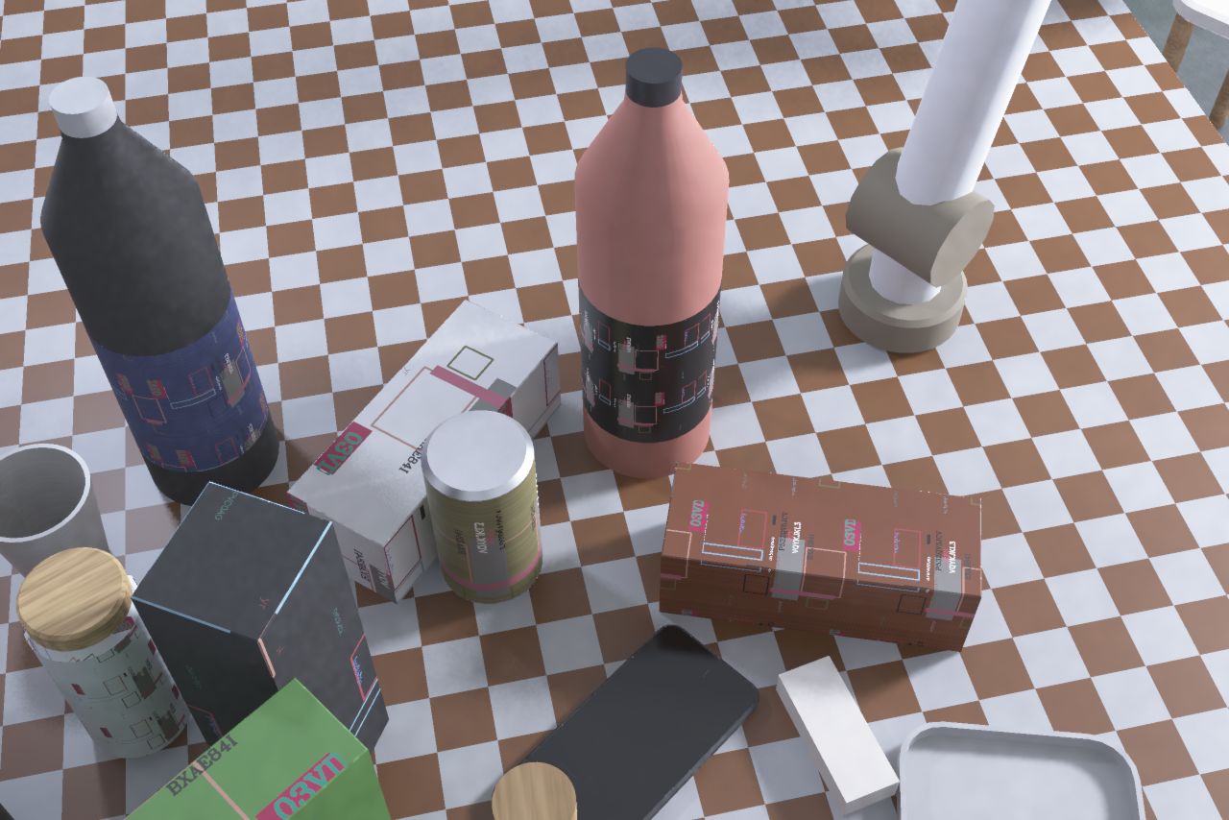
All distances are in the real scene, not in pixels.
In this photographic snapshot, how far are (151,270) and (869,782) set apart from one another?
0.493 m

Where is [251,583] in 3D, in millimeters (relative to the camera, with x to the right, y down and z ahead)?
(-170, 81, 665)

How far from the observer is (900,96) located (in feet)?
3.970

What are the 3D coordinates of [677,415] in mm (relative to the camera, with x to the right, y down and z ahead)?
(40, 3, 915)

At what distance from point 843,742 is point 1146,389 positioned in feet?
1.218

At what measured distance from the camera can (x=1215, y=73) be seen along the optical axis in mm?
2494

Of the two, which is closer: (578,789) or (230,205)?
(578,789)

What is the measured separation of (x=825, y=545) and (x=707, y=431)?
14.9 centimetres

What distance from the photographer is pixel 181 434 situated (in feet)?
2.915

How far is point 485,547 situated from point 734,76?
561 mm

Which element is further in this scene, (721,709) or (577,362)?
(577,362)

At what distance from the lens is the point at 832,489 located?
0.876 m

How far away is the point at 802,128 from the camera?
1.185 metres

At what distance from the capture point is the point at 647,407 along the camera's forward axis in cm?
90.3

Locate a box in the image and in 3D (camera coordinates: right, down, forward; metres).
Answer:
(258, 615), at (-0.164, 0.094, 0.654)

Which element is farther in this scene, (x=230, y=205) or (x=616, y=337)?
(x=230, y=205)

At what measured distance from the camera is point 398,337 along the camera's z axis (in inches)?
41.09

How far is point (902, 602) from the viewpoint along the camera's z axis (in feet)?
2.773
